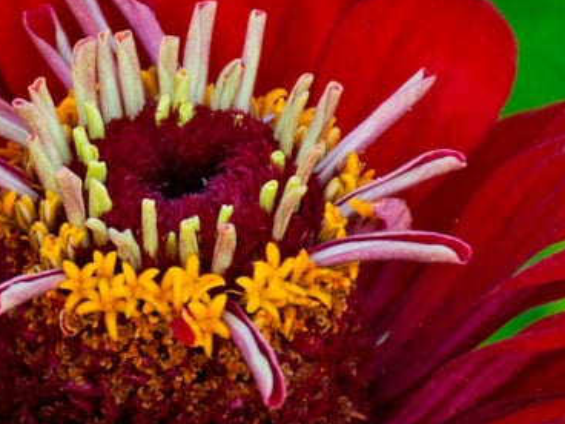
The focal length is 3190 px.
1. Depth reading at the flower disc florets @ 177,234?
21.8 centimetres
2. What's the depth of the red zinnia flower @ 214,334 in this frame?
21.5 centimetres
